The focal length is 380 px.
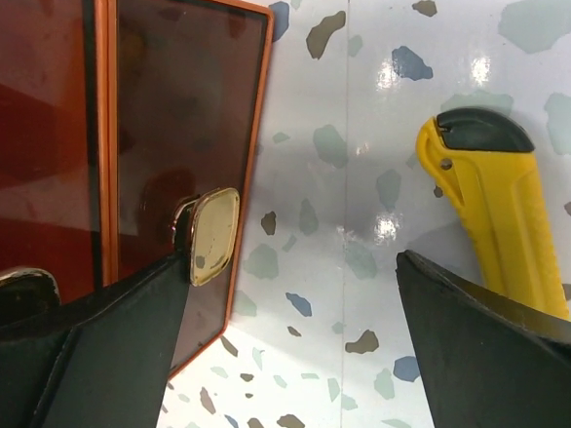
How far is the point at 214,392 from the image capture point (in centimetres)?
24.8

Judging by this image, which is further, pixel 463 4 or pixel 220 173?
pixel 220 173

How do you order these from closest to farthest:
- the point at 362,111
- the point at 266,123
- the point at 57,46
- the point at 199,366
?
the point at 57,46 < the point at 362,111 < the point at 266,123 < the point at 199,366

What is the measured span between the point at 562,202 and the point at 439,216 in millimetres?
39

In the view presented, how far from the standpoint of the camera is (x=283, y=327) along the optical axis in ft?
0.655

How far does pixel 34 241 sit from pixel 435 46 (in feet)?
0.432

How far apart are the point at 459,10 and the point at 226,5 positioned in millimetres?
75

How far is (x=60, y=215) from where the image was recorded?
100 mm

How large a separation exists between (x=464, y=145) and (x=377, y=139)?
35 mm

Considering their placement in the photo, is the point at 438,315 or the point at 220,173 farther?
the point at 220,173

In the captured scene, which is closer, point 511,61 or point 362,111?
point 511,61

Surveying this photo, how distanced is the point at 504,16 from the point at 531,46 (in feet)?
0.041

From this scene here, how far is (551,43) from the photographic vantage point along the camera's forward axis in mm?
109

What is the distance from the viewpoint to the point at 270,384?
219 millimetres

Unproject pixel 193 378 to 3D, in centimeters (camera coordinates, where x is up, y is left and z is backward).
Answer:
(-11.0, 6.1, -25.6)

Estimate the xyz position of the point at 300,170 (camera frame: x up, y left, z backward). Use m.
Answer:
(0.019, -0.007, -0.166)

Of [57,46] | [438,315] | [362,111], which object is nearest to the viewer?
[57,46]

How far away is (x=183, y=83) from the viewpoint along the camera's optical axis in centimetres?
12.1

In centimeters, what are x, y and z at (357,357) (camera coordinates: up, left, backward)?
(-6.8, -3.4, -18.1)

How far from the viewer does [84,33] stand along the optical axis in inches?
3.51

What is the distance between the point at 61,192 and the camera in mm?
98

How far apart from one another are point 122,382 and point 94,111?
6.7cm

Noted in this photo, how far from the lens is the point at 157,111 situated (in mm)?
115
